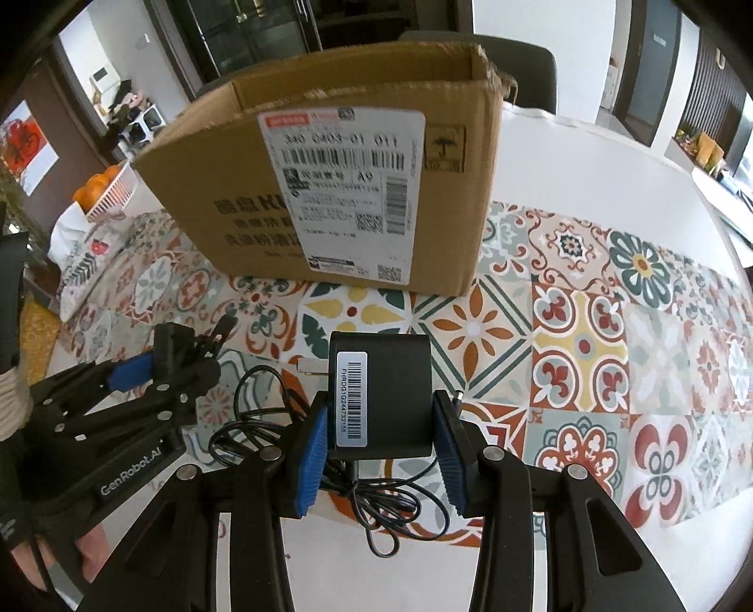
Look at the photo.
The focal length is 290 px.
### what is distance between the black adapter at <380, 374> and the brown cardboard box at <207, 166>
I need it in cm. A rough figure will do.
15 cm

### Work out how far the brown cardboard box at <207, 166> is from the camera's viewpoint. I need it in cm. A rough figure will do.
13 cm

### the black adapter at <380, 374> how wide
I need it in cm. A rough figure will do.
4 cm

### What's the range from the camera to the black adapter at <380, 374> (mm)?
113 mm

